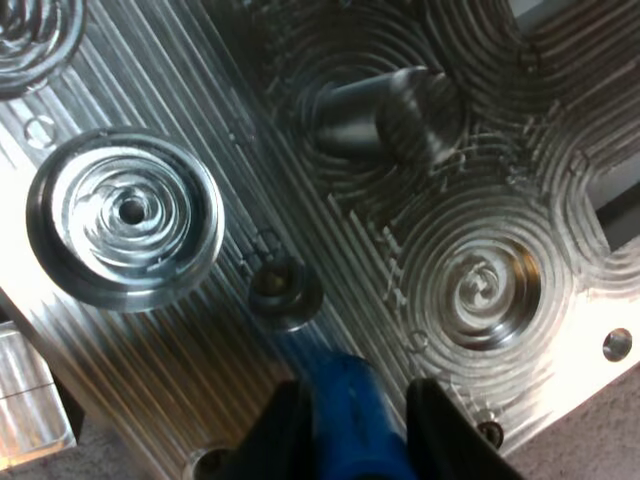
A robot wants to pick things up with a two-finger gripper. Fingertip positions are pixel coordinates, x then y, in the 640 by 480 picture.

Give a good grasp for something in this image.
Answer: [[365, 24], [369, 207]]

